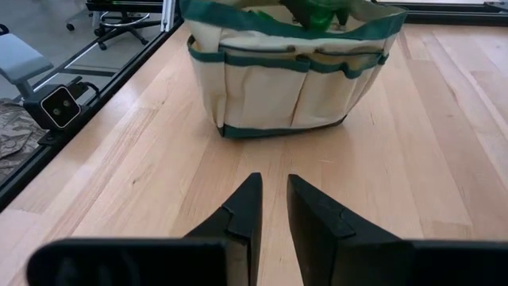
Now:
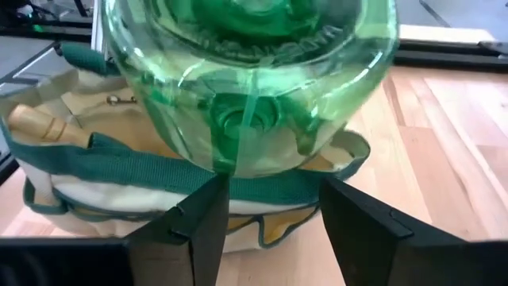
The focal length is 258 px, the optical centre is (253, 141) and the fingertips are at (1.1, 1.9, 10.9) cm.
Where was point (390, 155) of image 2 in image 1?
[398, 76]
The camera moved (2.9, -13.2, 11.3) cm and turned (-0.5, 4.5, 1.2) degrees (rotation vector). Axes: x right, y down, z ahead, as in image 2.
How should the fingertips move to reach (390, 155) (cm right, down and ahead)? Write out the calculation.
Match in image 1: (398, 76)
Lens distortion: small
Without the rotation = (398, 76) rotated by (0.5, -4.5, -1.2) degrees = (371, 73)
Shift in y = 73 - 155 = -82 px
Pixels from centre = 73 - 141 = -68 px
Depth = (focal length · move down - pixels from centre · move ahead) / shift = (258 · (-13.2) - (-68) · 11.3) / (-82) = (-3405.6 - (-768.4)) / (-82) = -2637.2 / (-82) = 32.2 cm
Right of the camera ≈ 17.3 cm
Down from the camera ≈ 1.7 cm
Offset = (right, down, depth) - fingertips = (17.3, 1.7, 32.2) - (1.1, 1.9, 10.9) = (16.2, -0.2, 21.3) cm
Between the fingers? no
